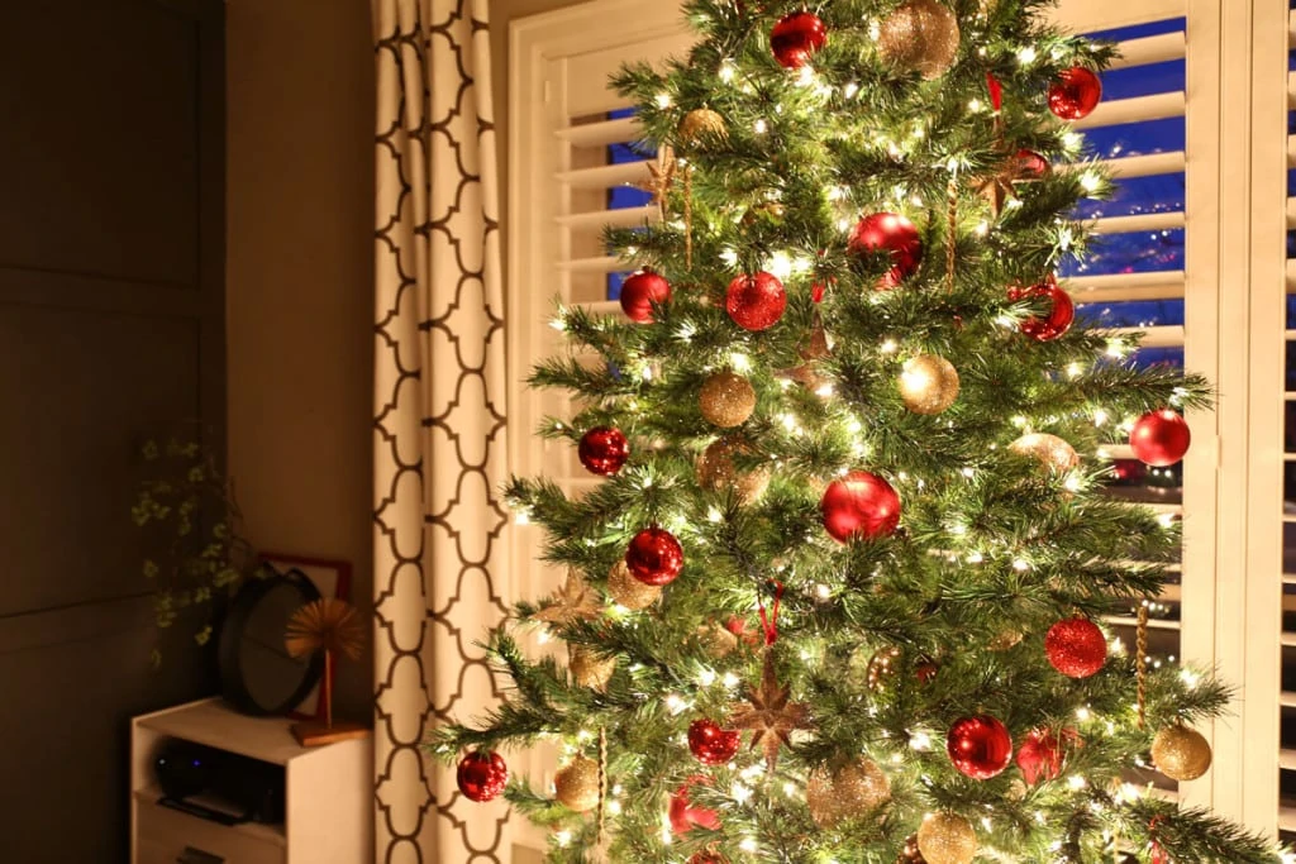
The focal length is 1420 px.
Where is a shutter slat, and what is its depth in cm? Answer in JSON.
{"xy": [1134, 110], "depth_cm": 212.0}
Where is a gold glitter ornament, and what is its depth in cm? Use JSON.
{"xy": [847, 793], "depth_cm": 161.5}
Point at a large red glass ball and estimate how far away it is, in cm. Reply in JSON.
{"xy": [859, 506], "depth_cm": 157.4}
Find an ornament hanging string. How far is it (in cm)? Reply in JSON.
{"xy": [1142, 663], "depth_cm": 166.4}
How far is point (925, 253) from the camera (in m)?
1.705
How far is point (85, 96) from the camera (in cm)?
294.6
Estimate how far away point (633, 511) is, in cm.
172.7
